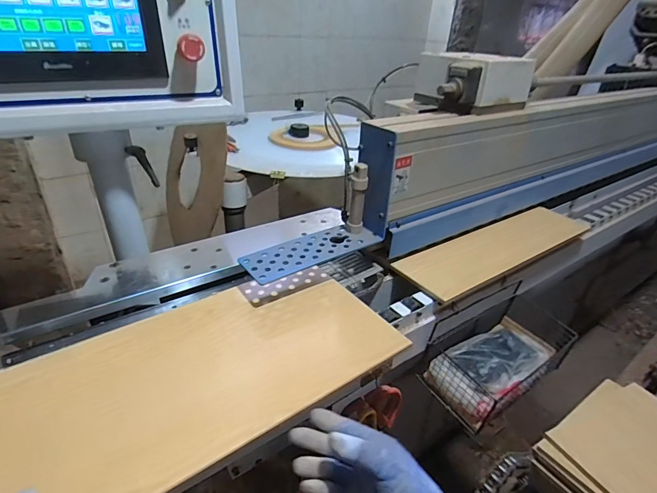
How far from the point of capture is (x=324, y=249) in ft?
2.028

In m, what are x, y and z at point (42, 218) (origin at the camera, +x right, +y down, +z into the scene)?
(-1.243, -0.122, 1.701)

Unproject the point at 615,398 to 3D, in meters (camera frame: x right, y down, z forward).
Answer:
(0.480, 0.254, 0.656)

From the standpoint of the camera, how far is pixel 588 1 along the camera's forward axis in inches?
61.01

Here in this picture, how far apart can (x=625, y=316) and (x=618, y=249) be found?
1040mm

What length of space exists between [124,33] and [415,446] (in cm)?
118.9

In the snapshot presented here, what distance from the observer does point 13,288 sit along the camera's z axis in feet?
5.730

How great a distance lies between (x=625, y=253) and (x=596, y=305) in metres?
0.295

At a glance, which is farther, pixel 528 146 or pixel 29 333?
pixel 528 146

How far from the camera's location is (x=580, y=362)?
192.2 cm

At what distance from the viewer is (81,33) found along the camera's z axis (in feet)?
1.708

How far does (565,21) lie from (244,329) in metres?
1.870

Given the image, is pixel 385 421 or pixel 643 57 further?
pixel 643 57

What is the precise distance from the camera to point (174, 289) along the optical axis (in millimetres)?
611

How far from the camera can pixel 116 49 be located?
54.3 centimetres

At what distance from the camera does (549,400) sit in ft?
5.494

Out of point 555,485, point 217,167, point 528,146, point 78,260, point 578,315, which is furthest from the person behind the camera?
point 78,260

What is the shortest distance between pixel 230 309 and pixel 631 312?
2650mm

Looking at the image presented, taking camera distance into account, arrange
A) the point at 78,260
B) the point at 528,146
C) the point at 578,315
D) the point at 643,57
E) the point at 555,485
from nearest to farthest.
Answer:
1. the point at 555,485
2. the point at 528,146
3. the point at 643,57
4. the point at 578,315
5. the point at 78,260

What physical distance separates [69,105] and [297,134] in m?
0.967

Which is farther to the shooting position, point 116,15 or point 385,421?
point 385,421

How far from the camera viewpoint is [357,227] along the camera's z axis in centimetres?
66.8

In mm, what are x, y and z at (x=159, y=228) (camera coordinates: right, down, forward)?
(-962, -102, 2226)
